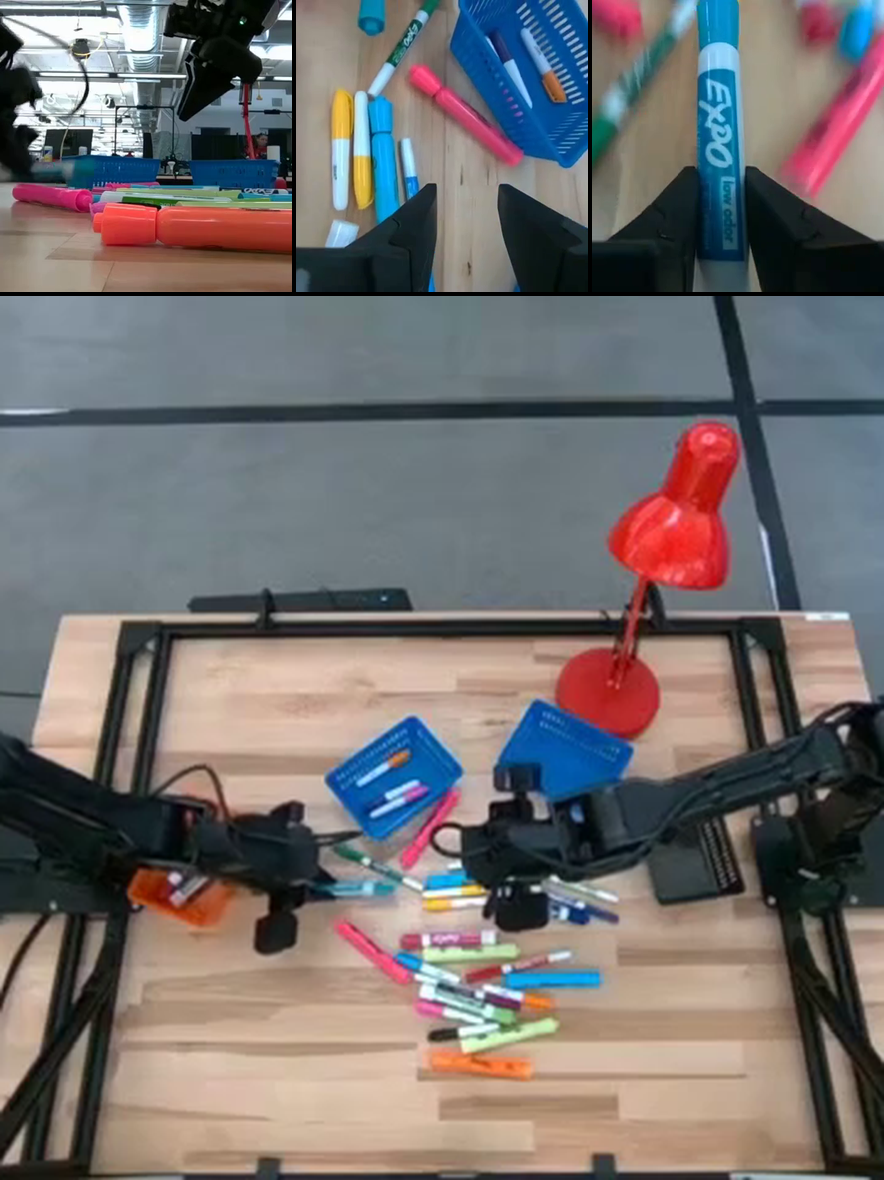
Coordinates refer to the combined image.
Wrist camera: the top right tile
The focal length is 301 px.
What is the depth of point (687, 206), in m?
0.074
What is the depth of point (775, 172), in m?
0.142
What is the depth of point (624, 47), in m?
0.165
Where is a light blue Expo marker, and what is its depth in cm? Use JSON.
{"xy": [719, 127], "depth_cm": 9.8}
